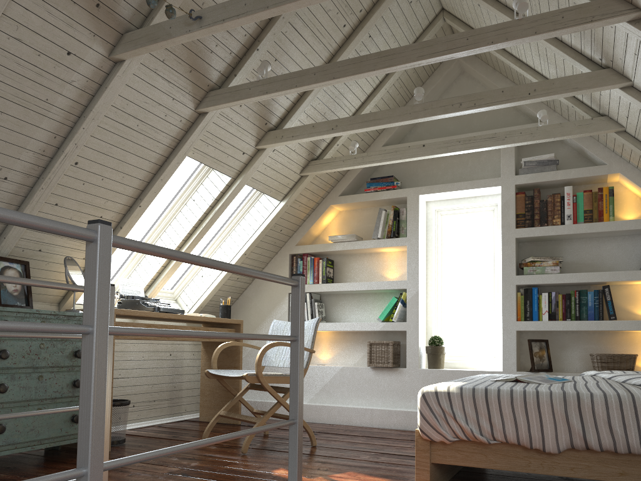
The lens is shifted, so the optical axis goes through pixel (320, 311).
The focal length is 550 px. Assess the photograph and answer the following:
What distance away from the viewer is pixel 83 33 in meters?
2.31

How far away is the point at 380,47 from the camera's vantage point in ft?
11.8

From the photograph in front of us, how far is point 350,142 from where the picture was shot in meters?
4.19

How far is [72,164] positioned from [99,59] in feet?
1.83

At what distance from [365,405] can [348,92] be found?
7.52 feet

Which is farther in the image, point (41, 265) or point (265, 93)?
point (41, 265)

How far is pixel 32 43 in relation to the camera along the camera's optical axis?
7.24 feet

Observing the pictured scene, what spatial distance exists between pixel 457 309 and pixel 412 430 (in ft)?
3.42

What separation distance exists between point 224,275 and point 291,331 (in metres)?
2.79

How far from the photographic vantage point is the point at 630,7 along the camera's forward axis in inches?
82.2

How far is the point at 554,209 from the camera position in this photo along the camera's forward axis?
381 centimetres

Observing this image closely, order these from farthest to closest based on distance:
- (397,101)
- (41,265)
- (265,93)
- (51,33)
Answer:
1. (397,101)
2. (41,265)
3. (265,93)
4. (51,33)

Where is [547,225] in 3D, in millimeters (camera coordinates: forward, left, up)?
(3835, -1581, 601)

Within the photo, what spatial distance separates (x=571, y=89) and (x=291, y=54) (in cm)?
152

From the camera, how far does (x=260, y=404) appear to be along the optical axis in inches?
182

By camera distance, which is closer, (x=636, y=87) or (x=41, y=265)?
(x=636, y=87)

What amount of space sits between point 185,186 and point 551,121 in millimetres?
2559

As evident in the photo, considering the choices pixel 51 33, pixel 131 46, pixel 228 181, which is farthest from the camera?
pixel 228 181

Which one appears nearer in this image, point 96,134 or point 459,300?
point 96,134

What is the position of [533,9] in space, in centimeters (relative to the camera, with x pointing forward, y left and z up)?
(273, -106, 150)

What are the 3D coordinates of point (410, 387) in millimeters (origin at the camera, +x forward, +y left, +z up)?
(4144, -681, -571)

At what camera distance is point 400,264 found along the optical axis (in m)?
4.45

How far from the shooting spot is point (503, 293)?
3893 millimetres
